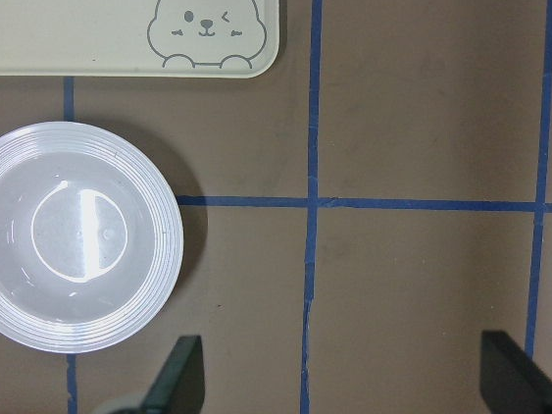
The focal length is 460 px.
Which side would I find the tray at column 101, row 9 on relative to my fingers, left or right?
left
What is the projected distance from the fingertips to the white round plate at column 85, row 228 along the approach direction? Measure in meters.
0.297 m
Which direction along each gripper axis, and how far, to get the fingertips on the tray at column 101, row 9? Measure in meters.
left by 0.211 m / up by 0.190 m / forward by 0.304 m
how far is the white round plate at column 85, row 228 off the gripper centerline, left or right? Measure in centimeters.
left by 23.4 cm
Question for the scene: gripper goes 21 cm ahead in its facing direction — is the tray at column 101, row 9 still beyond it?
yes
